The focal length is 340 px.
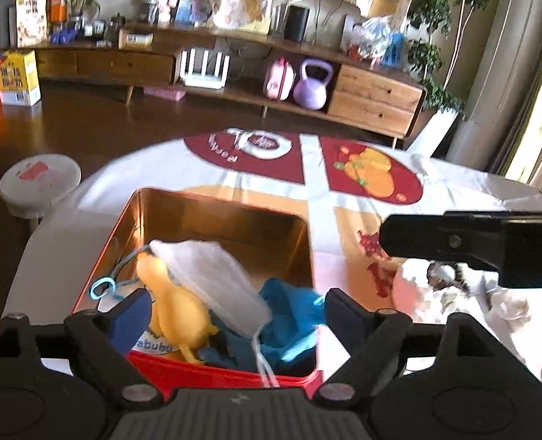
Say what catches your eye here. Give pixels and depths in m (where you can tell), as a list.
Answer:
- blue cloth (287, 314): 0.260 m
- white mesh bag (211, 273)
- red tin box (224, 208): 0.349 m
- round white stool (40, 181): 0.824 m
- yellow rubber chicken (177, 307): 0.254 m
- blue cord (103, 287)

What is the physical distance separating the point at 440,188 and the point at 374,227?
27.5 cm

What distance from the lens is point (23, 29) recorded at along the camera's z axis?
1331mm

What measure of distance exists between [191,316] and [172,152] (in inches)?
13.15

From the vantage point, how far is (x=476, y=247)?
4.16 inches

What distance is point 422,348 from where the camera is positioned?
0.091 meters

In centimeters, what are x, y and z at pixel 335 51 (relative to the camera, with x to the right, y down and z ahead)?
(39.2, -97.2, 176.3)

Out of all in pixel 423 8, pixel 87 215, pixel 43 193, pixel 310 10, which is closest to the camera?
pixel 87 215

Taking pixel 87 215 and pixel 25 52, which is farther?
pixel 25 52

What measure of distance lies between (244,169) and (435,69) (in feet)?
5.770

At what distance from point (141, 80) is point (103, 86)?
16.21 inches

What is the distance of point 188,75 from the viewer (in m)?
1.712

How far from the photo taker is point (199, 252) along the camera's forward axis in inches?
11.93

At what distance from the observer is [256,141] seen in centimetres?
59.7

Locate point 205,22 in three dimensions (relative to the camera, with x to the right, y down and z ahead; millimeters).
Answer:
(-348, -1114, 1641)

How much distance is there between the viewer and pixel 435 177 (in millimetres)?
674

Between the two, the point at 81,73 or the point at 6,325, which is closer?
the point at 6,325

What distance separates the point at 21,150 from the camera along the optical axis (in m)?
1.228
